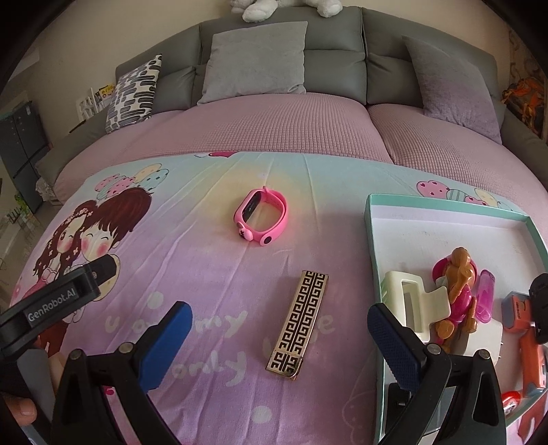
Question: Less than 7 centimeters between the lens and the point at (414, 256)? True or false?
Answer: false

Question: How far does the point at (326, 388) lie from the point of view of this shot? Roughly is fine. Reply in plain English.
Answer: Somewhere near 11 centimeters.

Question: Given the point at (414, 149) and the point at (247, 213), return the one farther from the camera. Reply in plain English.
Answer: I think the point at (414, 149).

Question: Say the depth of the point at (393, 251). Roughly is fine. Reply in plain English.
Answer: Roughly 17 centimeters from the viewpoint.

Question: is the point at (298, 269) further away than 10 centimeters from cam
True or false?
Answer: true

